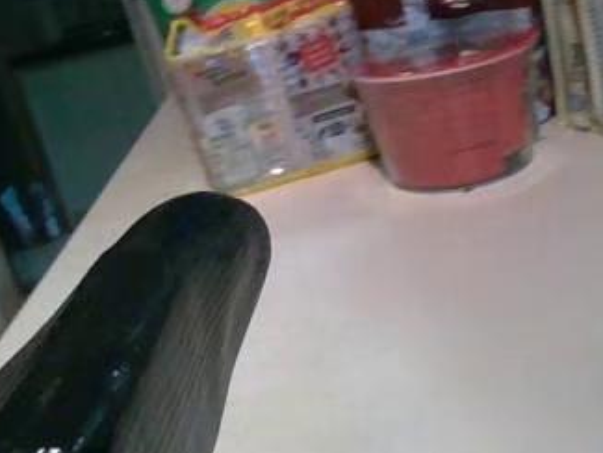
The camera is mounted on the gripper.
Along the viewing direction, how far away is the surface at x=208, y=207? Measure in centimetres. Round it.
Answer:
Around 9 cm.
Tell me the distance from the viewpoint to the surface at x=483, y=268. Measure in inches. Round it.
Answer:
Around 15 in.
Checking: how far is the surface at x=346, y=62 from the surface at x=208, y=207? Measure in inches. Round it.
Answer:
Around 19 in.
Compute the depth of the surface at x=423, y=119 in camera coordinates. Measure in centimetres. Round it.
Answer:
Around 47 cm.
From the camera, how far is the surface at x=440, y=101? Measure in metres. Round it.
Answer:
Around 0.45 m.
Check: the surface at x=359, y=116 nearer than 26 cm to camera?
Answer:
No.
